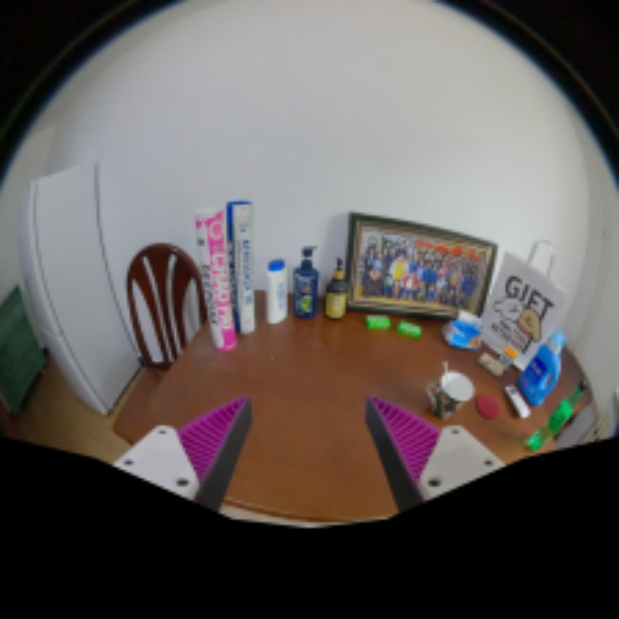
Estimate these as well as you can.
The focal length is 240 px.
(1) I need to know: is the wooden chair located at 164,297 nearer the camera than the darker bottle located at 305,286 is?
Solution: Nope
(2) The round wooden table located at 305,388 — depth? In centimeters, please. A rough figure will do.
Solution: Approx. 58 centimeters
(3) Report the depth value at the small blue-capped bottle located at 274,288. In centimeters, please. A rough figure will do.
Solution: Approx. 74 centimeters
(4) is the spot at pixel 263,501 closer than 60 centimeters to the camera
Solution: Yep
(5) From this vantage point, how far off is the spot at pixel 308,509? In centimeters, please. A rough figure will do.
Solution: Approx. 32 centimeters
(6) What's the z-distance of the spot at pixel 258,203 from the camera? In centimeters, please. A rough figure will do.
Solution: Approx. 81 centimeters
